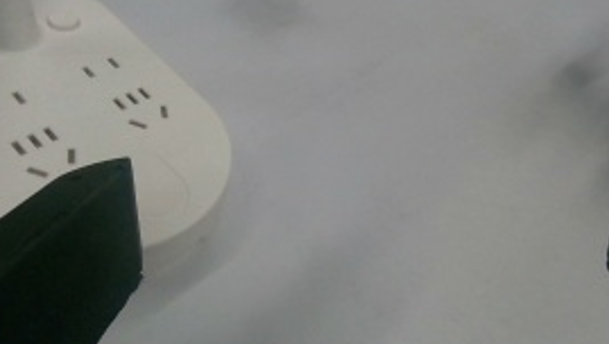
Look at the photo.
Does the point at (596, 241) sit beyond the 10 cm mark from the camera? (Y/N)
Y
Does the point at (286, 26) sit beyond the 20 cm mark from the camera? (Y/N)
Y
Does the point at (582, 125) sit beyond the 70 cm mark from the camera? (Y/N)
N
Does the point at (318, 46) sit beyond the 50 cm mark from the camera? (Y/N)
N
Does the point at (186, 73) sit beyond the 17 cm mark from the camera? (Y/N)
Y
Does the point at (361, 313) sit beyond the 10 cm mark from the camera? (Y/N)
Y
